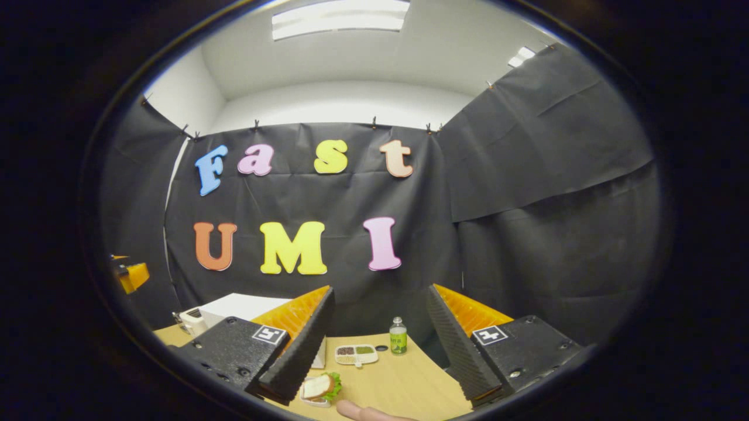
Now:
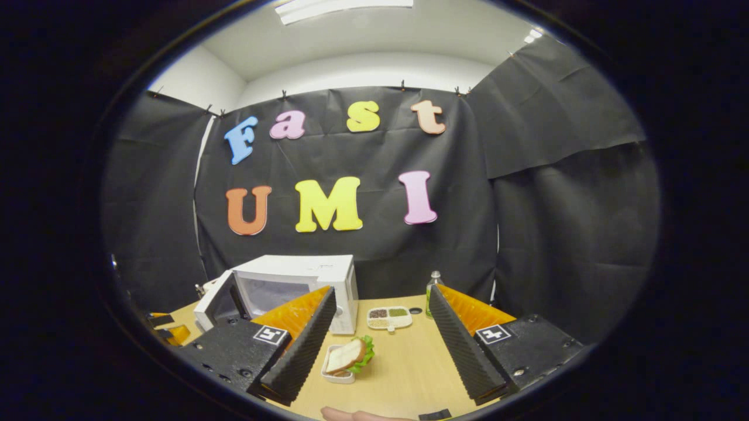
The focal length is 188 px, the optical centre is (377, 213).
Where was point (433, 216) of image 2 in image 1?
[397, 263]
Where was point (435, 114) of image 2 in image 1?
[403, 156]
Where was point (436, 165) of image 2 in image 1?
[401, 210]
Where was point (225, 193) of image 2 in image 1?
[193, 225]
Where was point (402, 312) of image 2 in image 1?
[368, 350]
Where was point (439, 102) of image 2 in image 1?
[409, 141]
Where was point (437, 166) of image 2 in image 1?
[402, 212]
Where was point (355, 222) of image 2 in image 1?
[319, 267]
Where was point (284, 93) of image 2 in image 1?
[256, 123]
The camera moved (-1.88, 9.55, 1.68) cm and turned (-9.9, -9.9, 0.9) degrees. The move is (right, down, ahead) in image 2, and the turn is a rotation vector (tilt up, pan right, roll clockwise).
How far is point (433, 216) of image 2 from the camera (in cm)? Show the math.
In image 1: (397, 263)
Lens distortion: too large to triangulate
Depth by eye ≈ 88.2 cm
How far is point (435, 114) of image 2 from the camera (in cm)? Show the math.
In image 1: (403, 156)
Lens distortion: too large to triangulate
Depth by eye ≈ 97.1 cm
